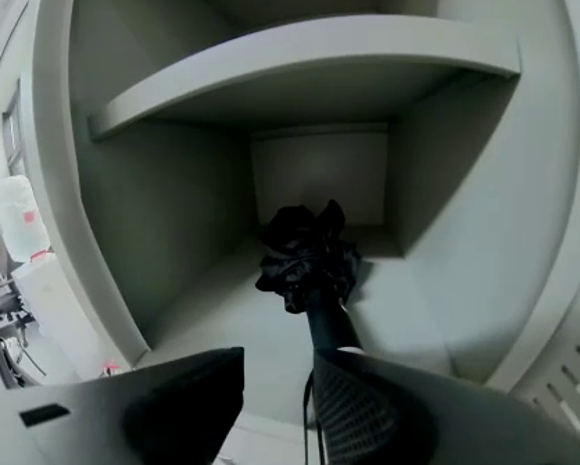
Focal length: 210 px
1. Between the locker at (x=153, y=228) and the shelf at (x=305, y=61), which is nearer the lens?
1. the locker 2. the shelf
2
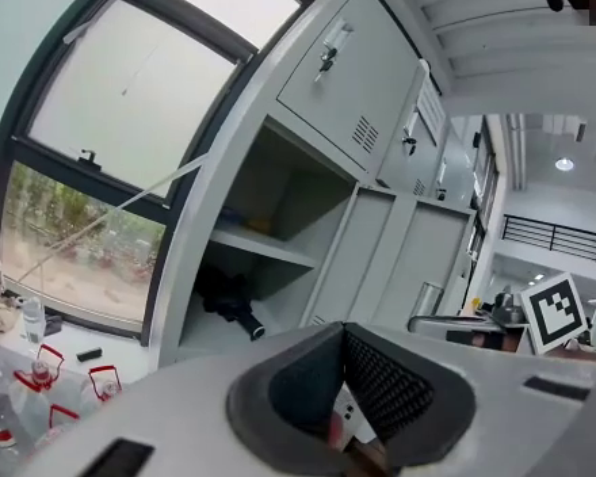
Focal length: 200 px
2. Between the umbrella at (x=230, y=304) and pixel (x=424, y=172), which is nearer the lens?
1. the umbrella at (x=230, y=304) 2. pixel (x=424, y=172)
1
